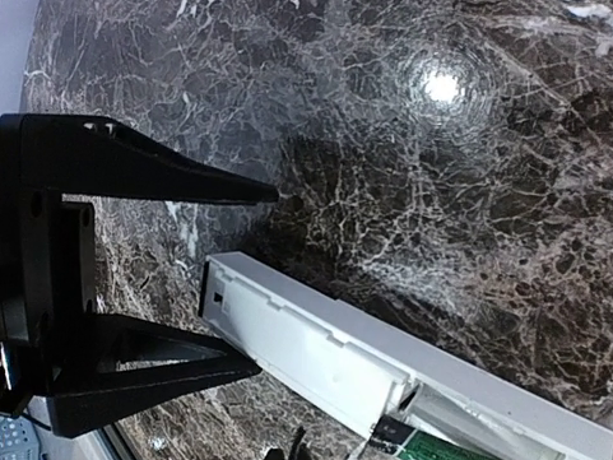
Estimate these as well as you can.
Question: Straight-line distance, the remote control at 337,351 to the surface at 22,310?
Answer: Around 95 millimetres

Question: Would you say the surface at 379,275 or the surface at 441,403 is farther from the camera?
Answer: The surface at 379,275

Question: What's the camera depth reading for the remote control at 337,351?
Answer: Around 124 millimetres

Question: Tell me which of the surface at 319,251 and the surface at 154,193 is more distant from the lens.
Answer: The surface at 319,251

Question: Please determine how far apart the surface at 319,251 and the surface at 407,4 are.
Answer: Around 91 millimetres

Question: From where this photo was taken, how far away is the surface at 478,252?
Answer: Around 118 millimetres

Question: What's the camera depth reading for the surface at 22,310?
Answer: Around 108 millimetres

